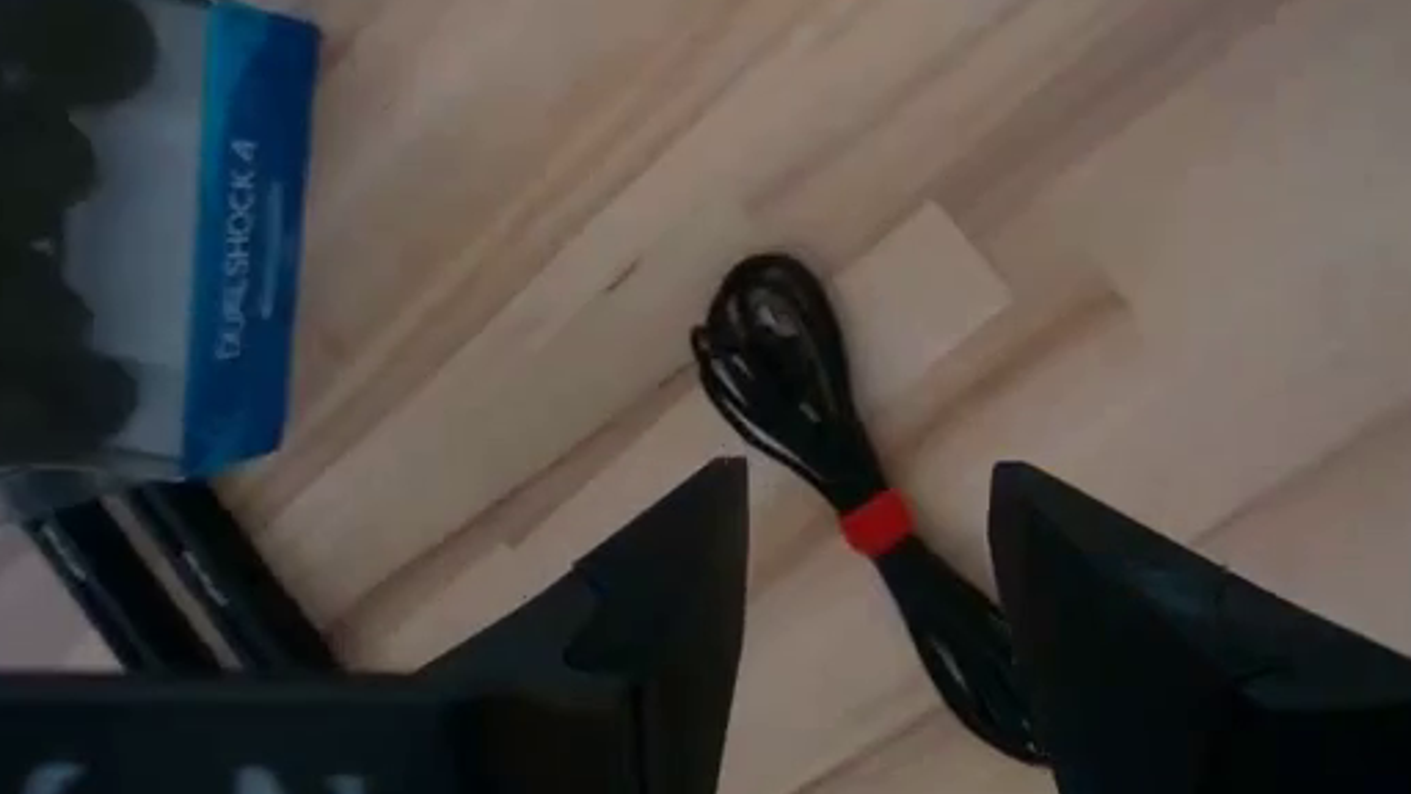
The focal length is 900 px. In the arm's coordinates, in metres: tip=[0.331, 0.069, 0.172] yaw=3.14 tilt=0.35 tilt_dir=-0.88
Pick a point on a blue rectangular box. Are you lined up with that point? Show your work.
Blue rectangular box: pixel (75, 235)
Going straight down, the gripper lands at: (961, 366)
Error right in the picture ≈ -0.279 m
Error up in the picture ≈ 0.045 m
Picture right, in the arm's axes = (cos(yaw), sin(yaw)) = (cos(3.14), sin(3.14)) = (-1.000, 0.002)
Picture up, in the arm's axes = (-sin(yaw), cos(yaw)) = (-0.002, -1.000)
Move = error right × picture right + error up × picture up = -0.279 × (-1.000, 0.002) + 0.045 × (-0.002, -1.000) = (0.279, -0.046) m
Target = tip + move = (0.331, 0.069) + (0.279, -0.046) = (0.610, 0.023) m
Length of the move = √(0.279² + (-0.046)²) = 0.283 m
Lined up (within 0.02 m)? 0.283 ≥ 0.02, so no
